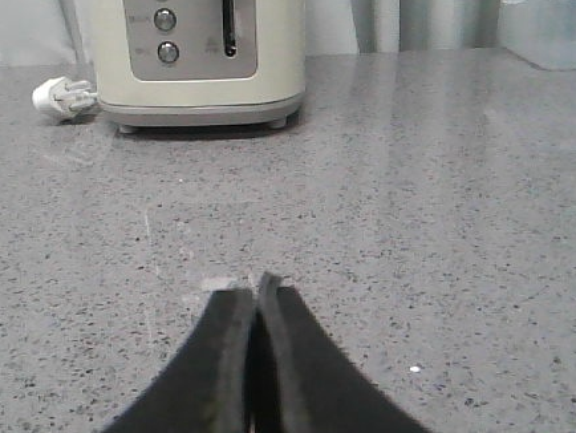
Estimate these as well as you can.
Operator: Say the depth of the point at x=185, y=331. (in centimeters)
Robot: 25.4
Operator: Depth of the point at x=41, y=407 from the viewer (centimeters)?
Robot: 21.9
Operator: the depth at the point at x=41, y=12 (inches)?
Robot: 25.2
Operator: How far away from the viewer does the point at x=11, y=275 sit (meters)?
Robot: 0.293
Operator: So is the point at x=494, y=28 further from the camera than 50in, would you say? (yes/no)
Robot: no
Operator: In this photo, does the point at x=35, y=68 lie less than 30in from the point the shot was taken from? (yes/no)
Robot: yes
